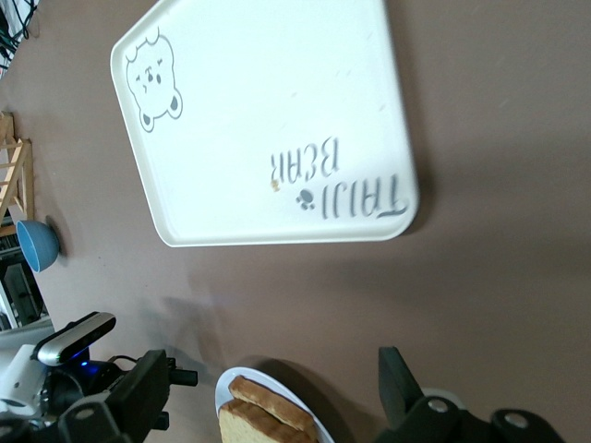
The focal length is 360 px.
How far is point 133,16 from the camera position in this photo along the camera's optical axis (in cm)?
42.2

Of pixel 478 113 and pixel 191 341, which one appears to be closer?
pixel 478 113

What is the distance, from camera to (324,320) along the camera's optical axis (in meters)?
0.354

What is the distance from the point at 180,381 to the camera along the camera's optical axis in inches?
20.10

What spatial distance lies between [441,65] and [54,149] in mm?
768

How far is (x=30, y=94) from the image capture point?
0.719 m

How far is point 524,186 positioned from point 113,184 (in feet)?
1.889

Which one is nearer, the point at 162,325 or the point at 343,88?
the point at 343,88

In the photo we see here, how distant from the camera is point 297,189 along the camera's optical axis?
0.328 meters

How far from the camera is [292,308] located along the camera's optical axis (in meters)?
0.381

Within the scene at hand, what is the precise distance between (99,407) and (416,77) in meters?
0.247

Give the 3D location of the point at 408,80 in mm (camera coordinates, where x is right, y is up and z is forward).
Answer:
(76, 97, 243)

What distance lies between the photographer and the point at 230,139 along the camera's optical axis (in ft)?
1.208

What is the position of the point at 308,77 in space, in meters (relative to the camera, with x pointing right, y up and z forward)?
(0.009, 0.119, 0.290)

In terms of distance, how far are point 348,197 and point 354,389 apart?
19.6 cm

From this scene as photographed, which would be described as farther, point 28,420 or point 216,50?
point 28,420

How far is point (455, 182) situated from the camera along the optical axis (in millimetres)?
240

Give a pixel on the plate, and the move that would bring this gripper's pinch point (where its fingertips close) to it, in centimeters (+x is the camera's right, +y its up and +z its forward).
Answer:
[223,385], offset (-8.3, -14.8, 29.1)
